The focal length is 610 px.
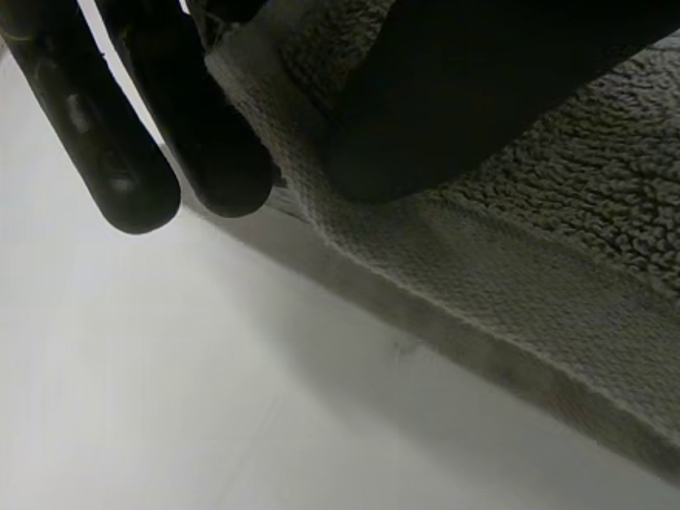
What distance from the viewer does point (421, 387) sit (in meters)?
0.178

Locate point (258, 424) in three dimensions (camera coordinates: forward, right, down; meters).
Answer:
(0.208, -0.028, 0.057)

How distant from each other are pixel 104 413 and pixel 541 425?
0.189m

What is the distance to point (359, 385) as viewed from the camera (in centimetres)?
19.0

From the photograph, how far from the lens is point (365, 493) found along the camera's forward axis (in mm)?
177

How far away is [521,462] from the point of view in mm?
156

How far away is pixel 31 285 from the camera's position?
35.7 centimetres

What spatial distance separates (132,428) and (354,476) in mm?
113

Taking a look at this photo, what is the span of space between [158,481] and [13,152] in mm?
344

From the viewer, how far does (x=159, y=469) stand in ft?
0.753

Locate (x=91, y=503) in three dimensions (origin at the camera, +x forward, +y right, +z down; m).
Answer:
(0.247, -0.102, 0.102)

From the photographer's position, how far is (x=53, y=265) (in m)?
0.349

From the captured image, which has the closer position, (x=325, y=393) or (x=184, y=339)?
(x=325, y=393)

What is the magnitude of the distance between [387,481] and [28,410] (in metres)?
0.217

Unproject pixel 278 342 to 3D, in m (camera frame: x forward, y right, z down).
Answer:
(0.216, -0.022, 0.031)

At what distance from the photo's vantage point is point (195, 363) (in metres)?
0.238

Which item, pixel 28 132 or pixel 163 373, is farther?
pixel 28 132

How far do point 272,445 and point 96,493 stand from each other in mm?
97

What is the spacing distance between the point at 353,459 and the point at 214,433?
0.062 m

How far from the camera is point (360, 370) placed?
0.191m

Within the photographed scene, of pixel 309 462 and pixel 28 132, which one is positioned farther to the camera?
pixel 28 132

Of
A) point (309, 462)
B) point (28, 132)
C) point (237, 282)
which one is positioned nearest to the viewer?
point (309, 462)

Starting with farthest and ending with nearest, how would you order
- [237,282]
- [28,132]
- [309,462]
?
1. [28,132]
2. [237,282]
3. [309,462]
